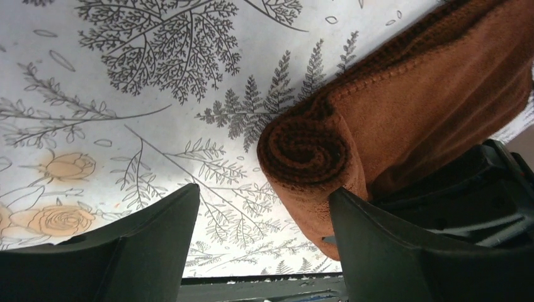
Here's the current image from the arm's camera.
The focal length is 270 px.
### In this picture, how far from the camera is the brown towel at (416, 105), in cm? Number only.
16.9

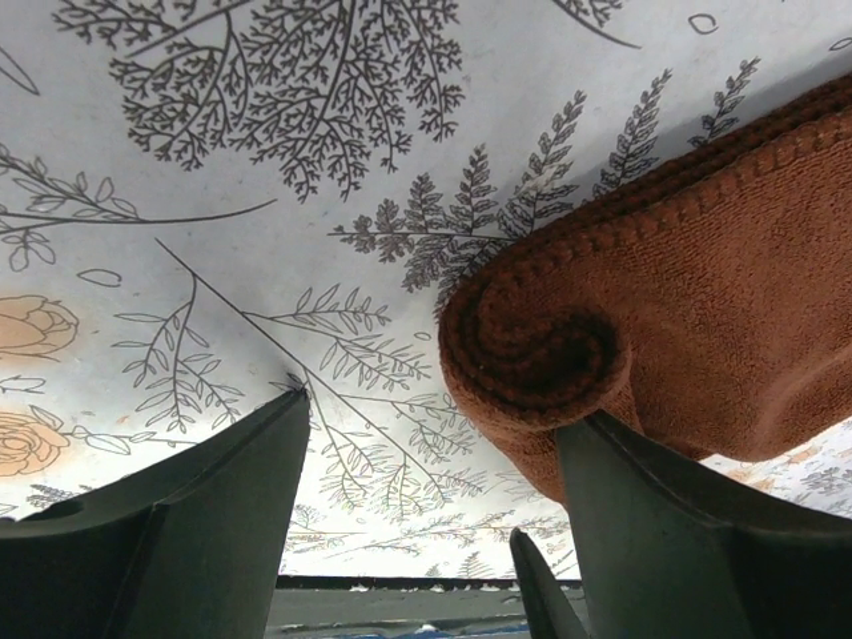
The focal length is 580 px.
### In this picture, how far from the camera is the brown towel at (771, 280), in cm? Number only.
14.5

